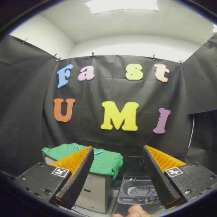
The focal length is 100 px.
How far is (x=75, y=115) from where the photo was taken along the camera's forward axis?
102.0 centimetres

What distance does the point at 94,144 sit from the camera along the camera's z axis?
0.952 metres

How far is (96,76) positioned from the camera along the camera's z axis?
104.1 centimetres

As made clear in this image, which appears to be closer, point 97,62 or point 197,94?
point 197,94

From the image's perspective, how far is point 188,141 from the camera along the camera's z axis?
2.225 ft

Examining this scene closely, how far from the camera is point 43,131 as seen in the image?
3.338ft

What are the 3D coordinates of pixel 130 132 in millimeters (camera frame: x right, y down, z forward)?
(208, 274, 897)

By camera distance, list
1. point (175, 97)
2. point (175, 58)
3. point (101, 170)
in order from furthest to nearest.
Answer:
1. point (175, 58)
2. point (175, 97)
3. point (101, 170)

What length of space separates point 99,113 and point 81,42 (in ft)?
6.743

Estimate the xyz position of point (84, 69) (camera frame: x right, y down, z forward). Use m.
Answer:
(-0.311, -0.552, 1.081)

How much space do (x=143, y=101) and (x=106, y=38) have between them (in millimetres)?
1759

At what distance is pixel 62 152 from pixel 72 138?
0.579 metres

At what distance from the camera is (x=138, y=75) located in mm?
982

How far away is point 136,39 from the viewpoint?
131.9 centimetres

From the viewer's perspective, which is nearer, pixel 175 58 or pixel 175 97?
pixel 175 97

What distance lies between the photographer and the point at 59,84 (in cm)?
108.8

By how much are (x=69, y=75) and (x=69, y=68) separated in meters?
0.130
